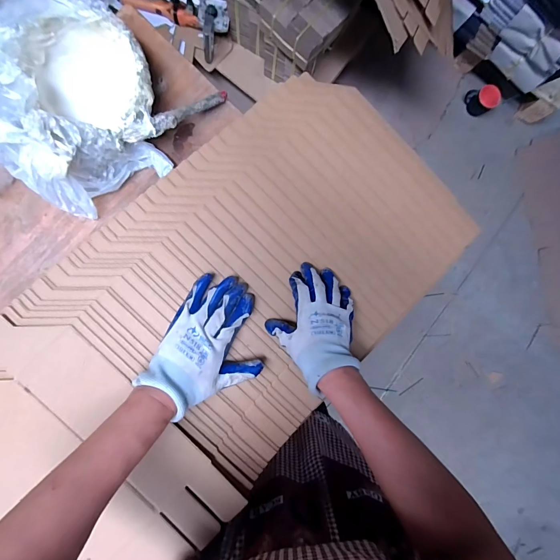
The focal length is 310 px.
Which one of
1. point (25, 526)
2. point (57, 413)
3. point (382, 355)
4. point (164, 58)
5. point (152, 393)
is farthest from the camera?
point (382, 355)

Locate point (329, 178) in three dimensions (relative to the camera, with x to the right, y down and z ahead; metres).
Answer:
(0.078, -0.162, 0.499)

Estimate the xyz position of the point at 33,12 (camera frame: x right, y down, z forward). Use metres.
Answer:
(-0.302, -0.328, 0.382)

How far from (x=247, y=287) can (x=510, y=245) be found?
1343 millimetres

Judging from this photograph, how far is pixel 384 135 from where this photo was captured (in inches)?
20.69

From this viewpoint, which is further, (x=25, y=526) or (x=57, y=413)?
(x=57, y=413)

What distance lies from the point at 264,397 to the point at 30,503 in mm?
275

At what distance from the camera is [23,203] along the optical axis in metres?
0.479

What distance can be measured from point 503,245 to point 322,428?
1.172 meters

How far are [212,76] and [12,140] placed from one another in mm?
960

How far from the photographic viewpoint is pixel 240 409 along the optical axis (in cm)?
45.7

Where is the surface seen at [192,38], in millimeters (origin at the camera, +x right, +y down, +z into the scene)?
(-299, -823, 1062)

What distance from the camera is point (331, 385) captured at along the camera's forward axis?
369 mm

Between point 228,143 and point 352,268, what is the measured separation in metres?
0.277

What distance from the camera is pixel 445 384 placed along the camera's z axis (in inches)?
56.75

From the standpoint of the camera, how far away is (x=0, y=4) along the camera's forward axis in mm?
358

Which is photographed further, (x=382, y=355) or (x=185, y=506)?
(x=382, y=355)

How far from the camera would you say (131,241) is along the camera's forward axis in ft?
1.503

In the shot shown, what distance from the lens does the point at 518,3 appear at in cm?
93.9

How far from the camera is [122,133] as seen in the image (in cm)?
42.6

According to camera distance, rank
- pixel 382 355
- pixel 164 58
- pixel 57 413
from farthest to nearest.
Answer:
1. pixel 382 355
2. pixel 164 58
3. pixel 57 413

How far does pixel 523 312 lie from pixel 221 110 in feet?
5.116

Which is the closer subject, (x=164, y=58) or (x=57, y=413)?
(x=57, y=413)
